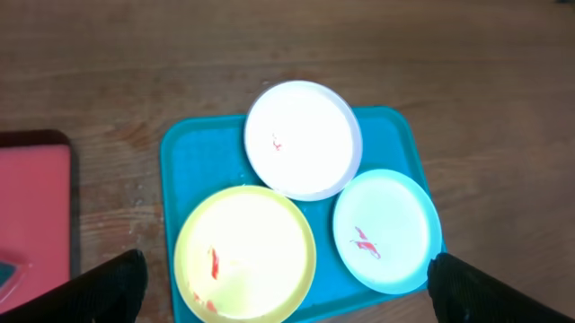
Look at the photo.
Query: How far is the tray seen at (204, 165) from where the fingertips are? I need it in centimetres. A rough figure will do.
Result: 35
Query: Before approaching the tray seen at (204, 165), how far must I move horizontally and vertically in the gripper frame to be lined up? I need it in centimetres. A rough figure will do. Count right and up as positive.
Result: (-12, -12)
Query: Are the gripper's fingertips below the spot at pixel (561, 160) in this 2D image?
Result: yes
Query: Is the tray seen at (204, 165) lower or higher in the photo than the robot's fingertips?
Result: higher
